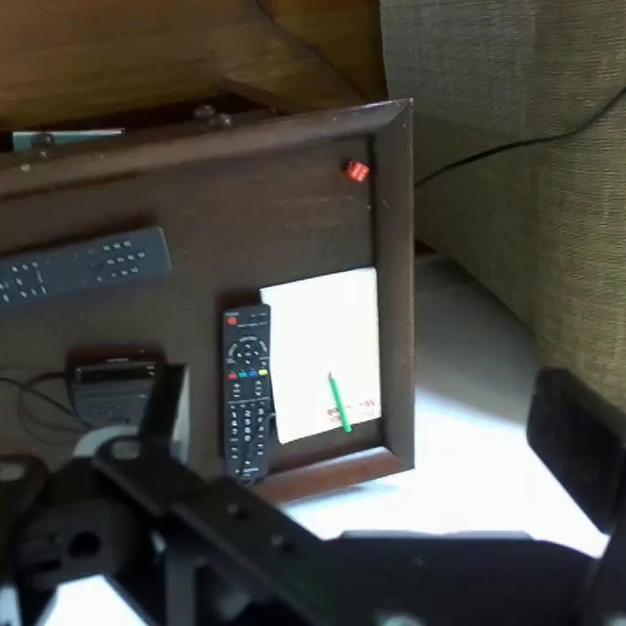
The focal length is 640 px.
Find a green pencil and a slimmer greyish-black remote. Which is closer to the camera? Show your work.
Green pencil: at (339, 401), depth: about 71.0 cm
Slimmer greyish-black remote: at (72, 267), depth: about 58.9 cm
Depths: 58.9 < 71.0
Closer: slimmer greyish-black remote
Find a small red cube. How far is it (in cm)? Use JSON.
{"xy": [356, 169], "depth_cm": 62.0}
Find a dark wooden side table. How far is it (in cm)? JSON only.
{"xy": [396, 217], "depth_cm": 64.0}
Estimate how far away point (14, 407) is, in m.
0.639
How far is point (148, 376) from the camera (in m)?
0.632
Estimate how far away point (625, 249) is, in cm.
71.4
